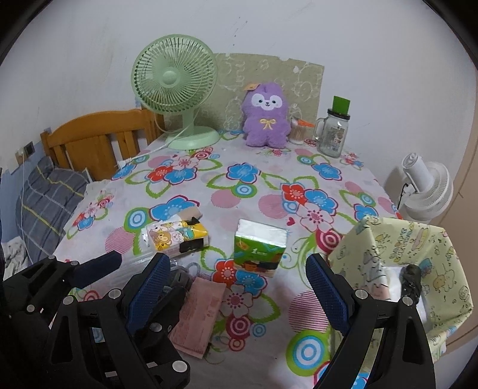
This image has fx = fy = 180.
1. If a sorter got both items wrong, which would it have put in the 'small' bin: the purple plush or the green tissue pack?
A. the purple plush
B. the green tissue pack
A
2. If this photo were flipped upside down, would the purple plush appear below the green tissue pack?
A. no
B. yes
B
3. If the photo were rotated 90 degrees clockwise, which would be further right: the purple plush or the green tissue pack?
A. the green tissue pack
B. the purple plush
B
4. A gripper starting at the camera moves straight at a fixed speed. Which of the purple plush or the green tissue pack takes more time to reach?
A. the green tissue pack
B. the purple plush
B
